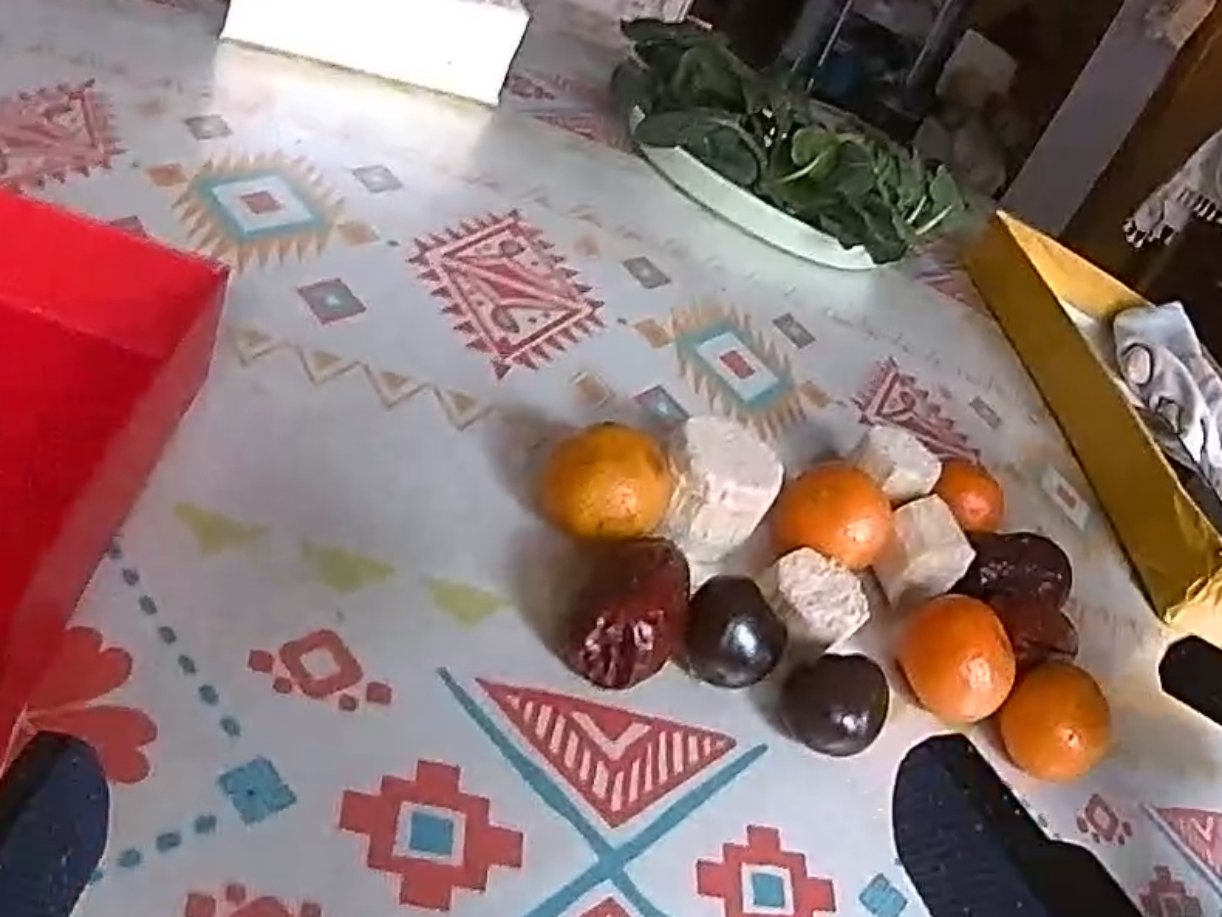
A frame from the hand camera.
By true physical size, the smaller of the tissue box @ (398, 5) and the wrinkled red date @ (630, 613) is the wrinkled red date.
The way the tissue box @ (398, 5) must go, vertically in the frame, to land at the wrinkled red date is down.
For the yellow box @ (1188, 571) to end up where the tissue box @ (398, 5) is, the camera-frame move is 344 mm left, 256 mm up and 65 mm forward.
